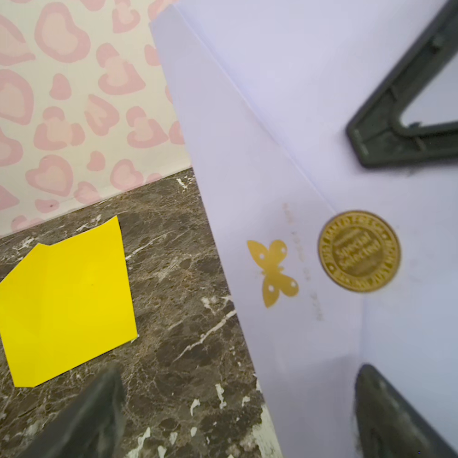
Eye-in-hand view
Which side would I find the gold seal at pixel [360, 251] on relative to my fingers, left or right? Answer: right
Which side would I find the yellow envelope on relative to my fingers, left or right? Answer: left
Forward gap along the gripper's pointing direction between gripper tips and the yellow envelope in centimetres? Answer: 23.9
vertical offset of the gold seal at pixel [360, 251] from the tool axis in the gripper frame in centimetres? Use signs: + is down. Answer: -3.3
